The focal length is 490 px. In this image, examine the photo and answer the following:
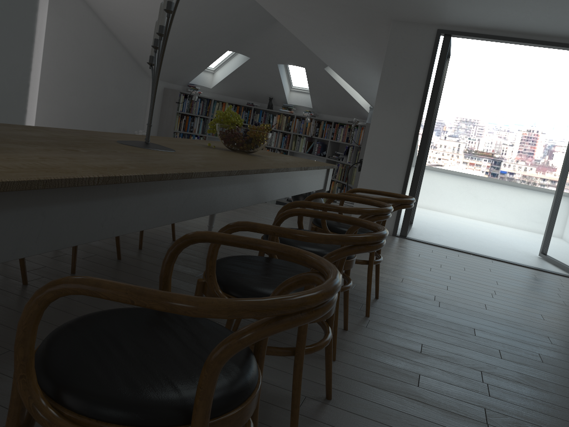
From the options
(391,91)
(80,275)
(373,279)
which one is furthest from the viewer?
(391,91)

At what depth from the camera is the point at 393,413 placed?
1.91m

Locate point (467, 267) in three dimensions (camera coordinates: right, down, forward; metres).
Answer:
(1.81, 0.68, 4.86)

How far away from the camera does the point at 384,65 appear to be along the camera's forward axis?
574 centimetres

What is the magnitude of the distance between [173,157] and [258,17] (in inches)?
268

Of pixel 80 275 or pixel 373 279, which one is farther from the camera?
pixel 373 279

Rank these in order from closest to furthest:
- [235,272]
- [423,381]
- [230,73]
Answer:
[235,272], [423,381], [230,73]

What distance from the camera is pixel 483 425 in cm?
194

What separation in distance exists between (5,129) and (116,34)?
682 centimetres

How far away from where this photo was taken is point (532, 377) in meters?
2.49

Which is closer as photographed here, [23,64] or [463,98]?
[23,64]

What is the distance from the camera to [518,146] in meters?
20.3

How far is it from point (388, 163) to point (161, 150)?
13.2 feet

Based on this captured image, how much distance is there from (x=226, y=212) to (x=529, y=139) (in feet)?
59.8

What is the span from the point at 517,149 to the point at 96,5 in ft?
58.9

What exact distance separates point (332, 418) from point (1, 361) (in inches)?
47.4

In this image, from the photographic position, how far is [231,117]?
3.09 metres

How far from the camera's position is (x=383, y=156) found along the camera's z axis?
5824 millimetres

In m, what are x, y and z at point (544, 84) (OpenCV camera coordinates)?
(10.39, -4.57, 19.66)

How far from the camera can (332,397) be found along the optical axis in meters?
1.92

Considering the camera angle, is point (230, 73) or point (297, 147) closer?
point (230, 73)

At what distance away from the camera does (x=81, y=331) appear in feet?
3.46

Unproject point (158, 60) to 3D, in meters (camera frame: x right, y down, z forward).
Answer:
(-0.58, -0.63, 2.25)
